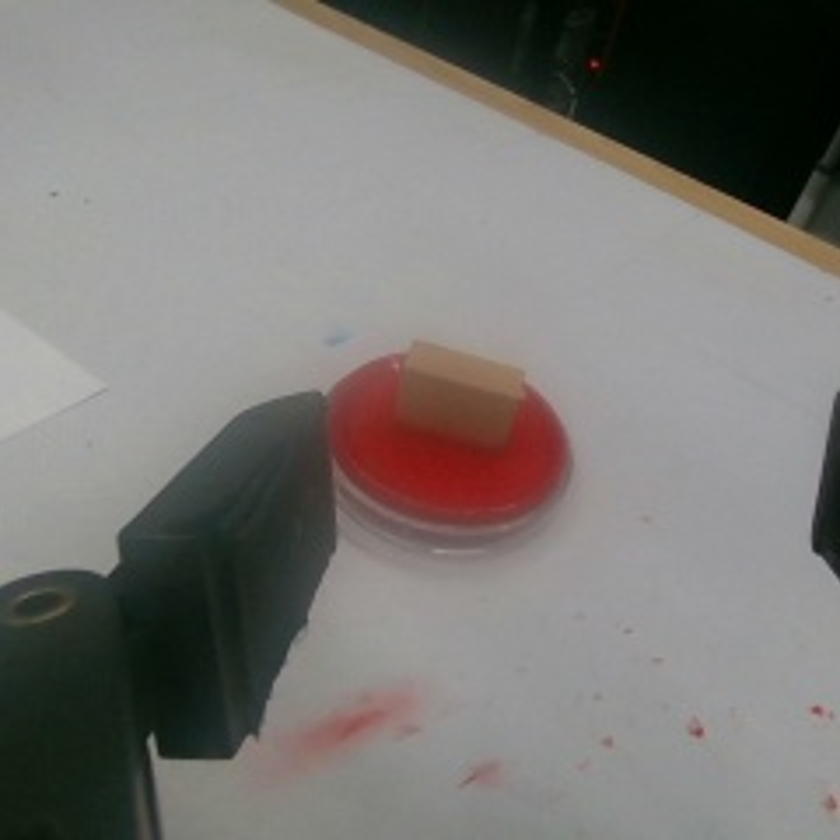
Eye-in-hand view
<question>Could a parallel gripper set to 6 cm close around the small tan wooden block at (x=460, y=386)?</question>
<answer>yes</answer>
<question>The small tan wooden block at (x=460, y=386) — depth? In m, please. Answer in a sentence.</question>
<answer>From where the picture was taken, the small tan wooden block at (x=460, y=386) is about 0.220 m away.</answer>
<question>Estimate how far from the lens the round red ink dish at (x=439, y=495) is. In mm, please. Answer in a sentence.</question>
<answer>The range from the camera to the round red ink dish at (x=439, y=495) is 217 mm.</answer>
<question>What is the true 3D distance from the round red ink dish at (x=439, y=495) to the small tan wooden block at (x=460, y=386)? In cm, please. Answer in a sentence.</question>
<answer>The segment joining the round red ink dish at (x=439, y=495) and the small tan wooden block at (x=460, y=386) has a length of 3.2 cm.</answer>
